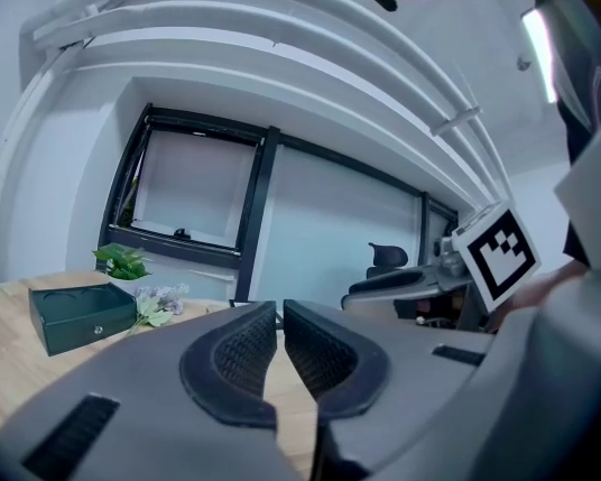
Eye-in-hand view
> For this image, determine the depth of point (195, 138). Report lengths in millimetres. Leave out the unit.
905
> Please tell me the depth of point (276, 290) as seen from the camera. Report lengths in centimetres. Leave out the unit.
115.0
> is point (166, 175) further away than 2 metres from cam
Nope
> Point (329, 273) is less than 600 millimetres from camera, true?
Nope
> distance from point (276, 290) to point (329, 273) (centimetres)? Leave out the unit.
42.4
